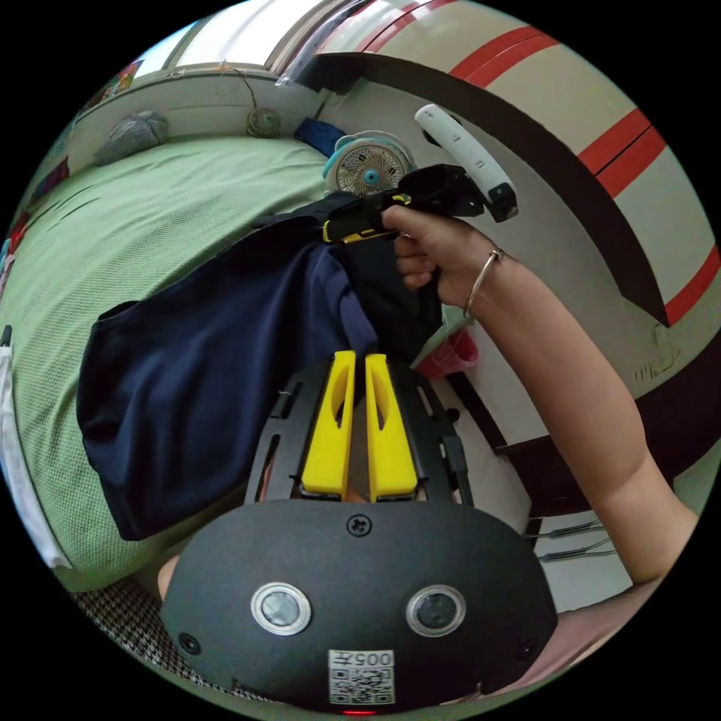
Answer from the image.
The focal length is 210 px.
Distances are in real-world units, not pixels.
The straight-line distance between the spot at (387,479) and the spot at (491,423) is 144 centimeters.
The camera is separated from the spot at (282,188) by 46 centimeters.
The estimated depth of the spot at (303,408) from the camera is 8 centimeters.
